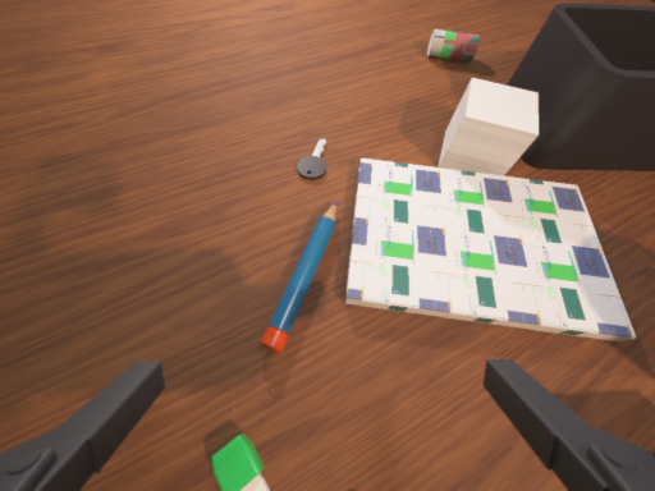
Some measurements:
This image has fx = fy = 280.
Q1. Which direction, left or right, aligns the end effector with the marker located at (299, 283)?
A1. left

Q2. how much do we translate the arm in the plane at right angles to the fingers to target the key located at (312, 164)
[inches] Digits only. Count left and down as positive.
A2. [0.4, -3.0]

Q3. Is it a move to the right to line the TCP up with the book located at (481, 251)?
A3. yep

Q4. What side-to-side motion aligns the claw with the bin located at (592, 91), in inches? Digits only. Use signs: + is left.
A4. -7.3

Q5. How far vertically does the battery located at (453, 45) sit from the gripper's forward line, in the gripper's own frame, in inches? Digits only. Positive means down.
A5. -8.3

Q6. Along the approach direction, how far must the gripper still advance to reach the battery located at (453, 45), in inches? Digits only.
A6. 10.8

